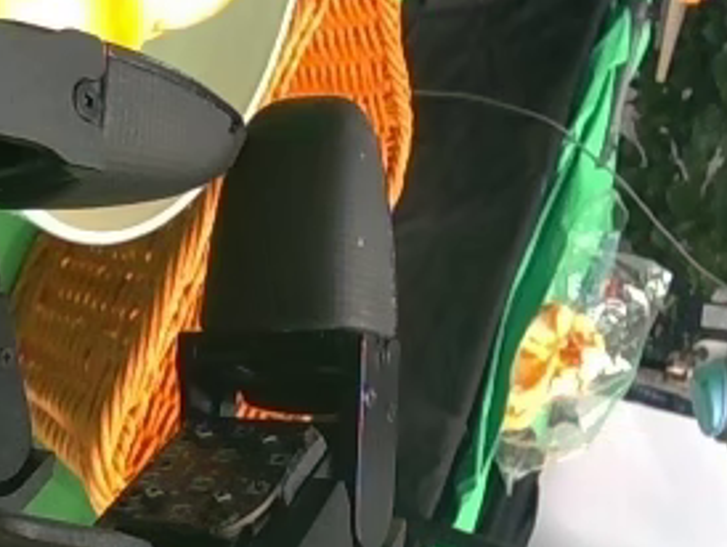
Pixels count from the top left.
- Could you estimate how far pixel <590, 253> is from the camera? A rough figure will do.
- 1101 mm
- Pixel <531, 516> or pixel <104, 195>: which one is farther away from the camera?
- Pixel <531, 516>
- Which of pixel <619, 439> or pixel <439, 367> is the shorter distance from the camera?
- Pixel <439, 367>
